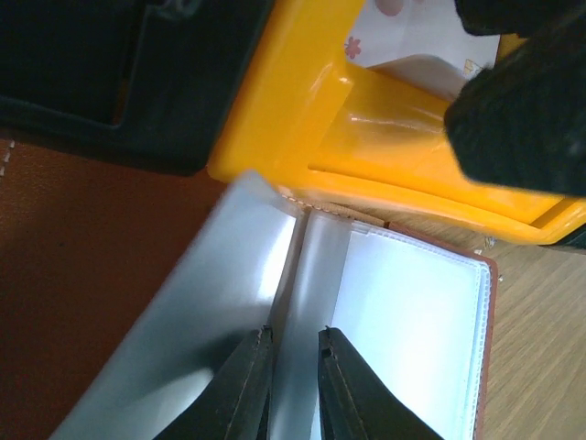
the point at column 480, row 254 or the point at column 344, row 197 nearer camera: The point at column 344, row 197
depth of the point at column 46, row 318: 0.076 m
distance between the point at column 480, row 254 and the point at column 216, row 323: 0.121 m
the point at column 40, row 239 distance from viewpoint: 0.076 m
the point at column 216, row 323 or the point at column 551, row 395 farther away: The point at column 551, row 395
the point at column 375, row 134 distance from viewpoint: 0.068 m
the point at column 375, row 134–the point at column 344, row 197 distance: 0.016 m
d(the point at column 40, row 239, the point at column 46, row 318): 0.017 m
